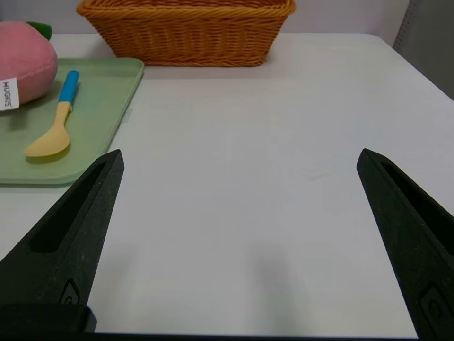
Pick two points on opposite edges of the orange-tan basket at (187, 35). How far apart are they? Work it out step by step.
Physical size ≈ 24.5 cm
Opposite edges: (99, 33), (278, 33)
Size in pixels = 278 - 99 = 179 px
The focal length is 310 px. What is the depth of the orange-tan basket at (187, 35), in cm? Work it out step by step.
Depth = focal length · physical size / size in pixels = 310 · 24.5 / 179 = 42.4 cm
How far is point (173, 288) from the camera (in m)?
0.195
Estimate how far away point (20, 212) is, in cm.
24.6
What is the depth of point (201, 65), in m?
0.457
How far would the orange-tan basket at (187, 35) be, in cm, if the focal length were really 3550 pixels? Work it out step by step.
Depth = focal length · physical size / size in pixels = 3550 · 24.5 / 179 = 485.9 cm
